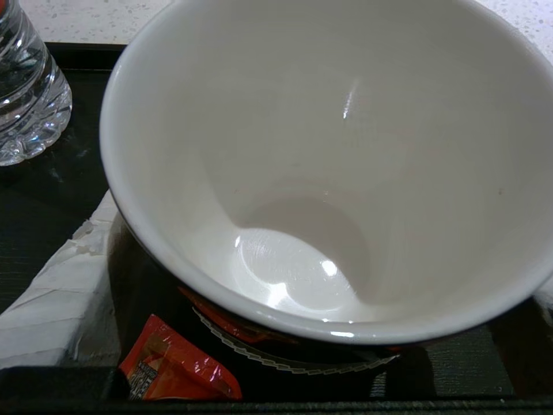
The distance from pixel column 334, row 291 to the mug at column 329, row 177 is 4.1 cm.
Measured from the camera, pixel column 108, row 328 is 7.4 cm away.
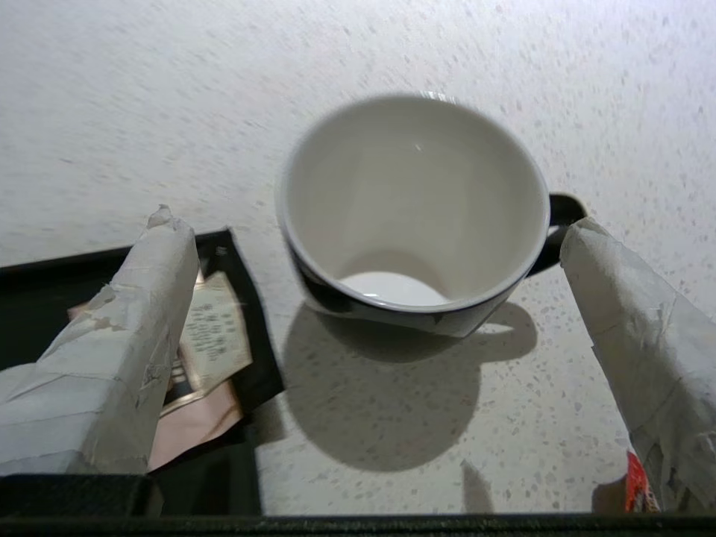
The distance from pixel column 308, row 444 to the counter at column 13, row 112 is 27.8 cm.
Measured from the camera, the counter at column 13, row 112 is 29.6 cm away.
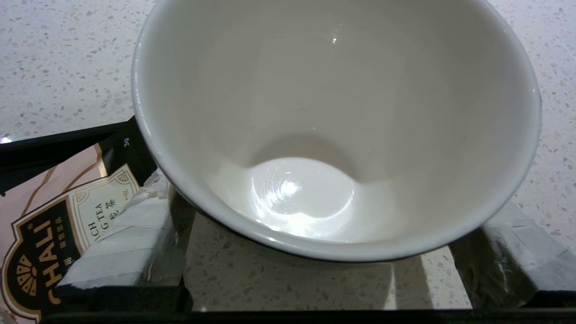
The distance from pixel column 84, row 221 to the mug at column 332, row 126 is 11.7 cm.
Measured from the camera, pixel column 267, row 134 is 13.3 cm away.
